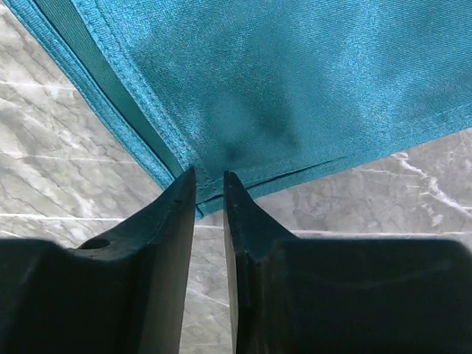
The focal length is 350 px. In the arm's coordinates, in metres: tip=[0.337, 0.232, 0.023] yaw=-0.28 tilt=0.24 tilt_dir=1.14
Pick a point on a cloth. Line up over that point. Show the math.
Cloth: pixel (284, 55)
Going straight down, the gripper lands at: (208, 171)
Offset right in the picture ≈ 0.028 m
Offset up in the picture ≈ 0.053 m
Picture right, in the arm's axes = (cos(yaw), sin(yaw)) = (cos(-0.28), sin(-0.28)) = (0.961, -0.276)
Picture up, in the arm's axes = (-sin(yaw), cos(yaw)) = (0.276, 0.961)
Move = offset right · picture right + offset up · picture up = 0.028 · (0.961, -0.276) + 0.053 · (0.276, 0.961) = (0.042, 0.043) m
Target = tip + move = (0.337, 0.232) + (0.042, 0.043) = (0.379, 0.275) m
Length of the move = √(0.042² + 0.043²) = 0.060 m
Lined up already (within 0.02 m)? 0.060 ≥ 0.02, so no
